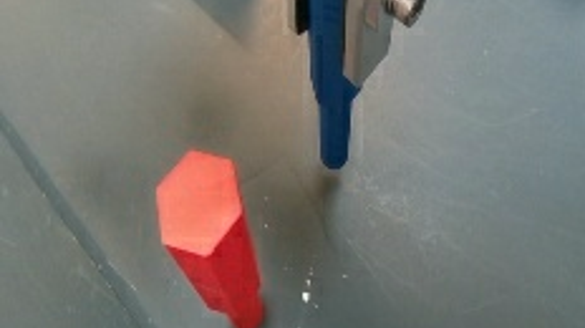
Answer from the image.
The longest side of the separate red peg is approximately 50 mm.
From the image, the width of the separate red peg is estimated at 21 mm.
